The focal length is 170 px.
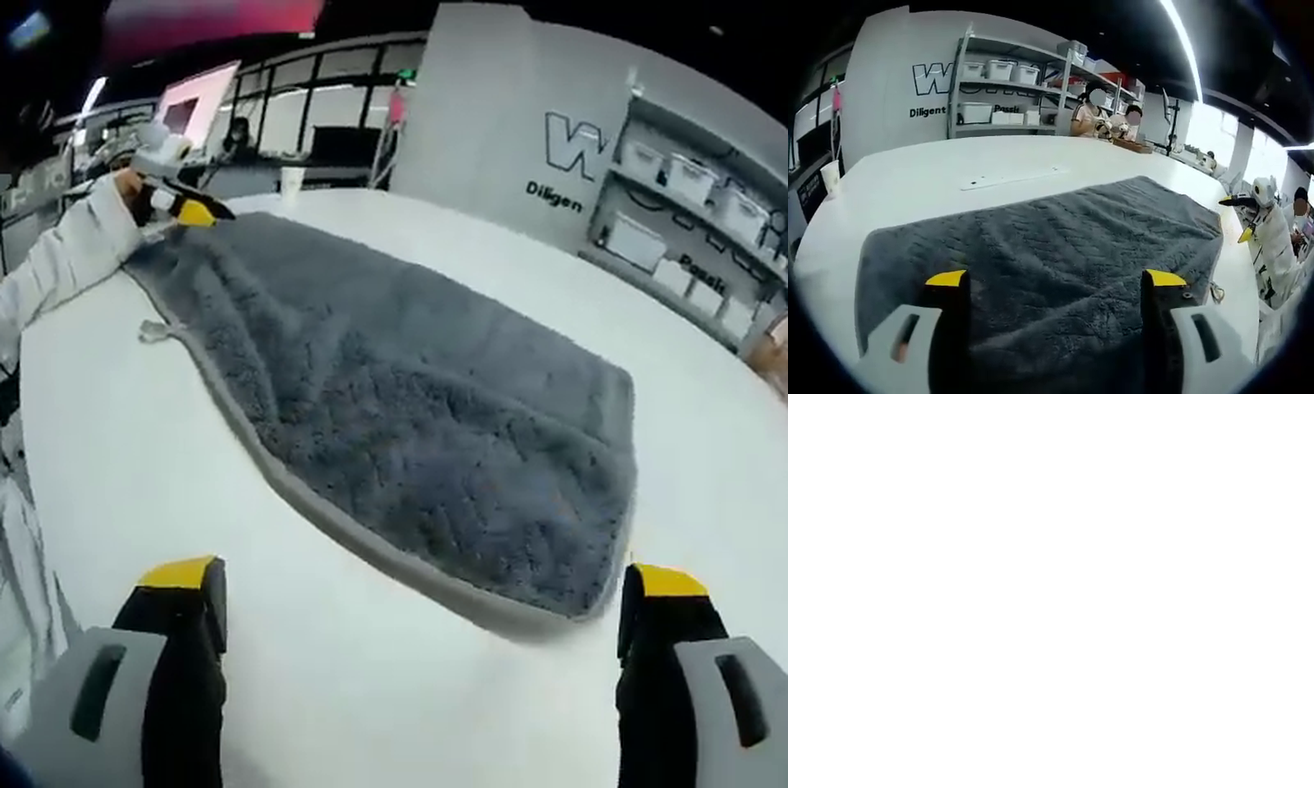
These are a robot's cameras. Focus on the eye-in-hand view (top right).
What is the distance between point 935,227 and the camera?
0.188 meters

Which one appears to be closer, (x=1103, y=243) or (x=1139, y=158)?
(x=1103, y=243)

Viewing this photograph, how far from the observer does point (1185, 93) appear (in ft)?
11.945

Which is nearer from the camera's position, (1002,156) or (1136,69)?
(1002,156)

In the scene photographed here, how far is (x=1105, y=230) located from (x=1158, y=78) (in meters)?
6.172

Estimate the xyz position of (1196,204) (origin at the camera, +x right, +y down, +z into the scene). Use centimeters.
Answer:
(42.9, 2.5, 39.2)

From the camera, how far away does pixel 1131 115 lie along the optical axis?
1.918 metres

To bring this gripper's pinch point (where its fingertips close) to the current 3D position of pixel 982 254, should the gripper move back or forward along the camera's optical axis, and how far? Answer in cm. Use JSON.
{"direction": "forward", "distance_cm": 4.4}

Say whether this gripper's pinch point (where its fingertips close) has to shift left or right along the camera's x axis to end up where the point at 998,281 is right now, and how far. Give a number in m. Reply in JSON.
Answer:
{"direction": "left", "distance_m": 0.049}

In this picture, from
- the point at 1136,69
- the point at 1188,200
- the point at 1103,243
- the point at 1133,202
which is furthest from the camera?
the point at 1136,69

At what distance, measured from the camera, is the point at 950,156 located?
1.540 feet

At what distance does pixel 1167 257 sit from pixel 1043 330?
0.190m

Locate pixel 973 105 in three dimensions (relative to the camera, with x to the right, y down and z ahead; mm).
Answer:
(-995, -1119, 1755)

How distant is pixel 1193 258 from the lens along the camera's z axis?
192 mm

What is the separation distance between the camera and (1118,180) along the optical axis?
0.464 metres

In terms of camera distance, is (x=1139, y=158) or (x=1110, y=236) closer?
(x=1110, y=236)

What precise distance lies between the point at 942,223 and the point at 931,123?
2420mm

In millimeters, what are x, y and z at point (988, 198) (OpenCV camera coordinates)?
(-111, 4, 278)

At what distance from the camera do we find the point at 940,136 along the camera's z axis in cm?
193.9

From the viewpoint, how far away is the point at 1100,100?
148.4 centimetres

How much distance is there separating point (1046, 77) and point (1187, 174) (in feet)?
9.263

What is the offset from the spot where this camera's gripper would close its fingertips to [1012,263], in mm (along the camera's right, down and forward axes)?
(-41, 18, 41)

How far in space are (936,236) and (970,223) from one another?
5.1cm

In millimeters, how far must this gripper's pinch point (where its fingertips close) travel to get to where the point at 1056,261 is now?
56

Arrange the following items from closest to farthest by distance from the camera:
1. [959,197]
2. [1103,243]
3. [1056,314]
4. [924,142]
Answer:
[1056,314] → [1103,243] → [959,197] → [924,142]

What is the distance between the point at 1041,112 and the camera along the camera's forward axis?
273.1 centimetres

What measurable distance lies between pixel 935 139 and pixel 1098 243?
8.379 ft
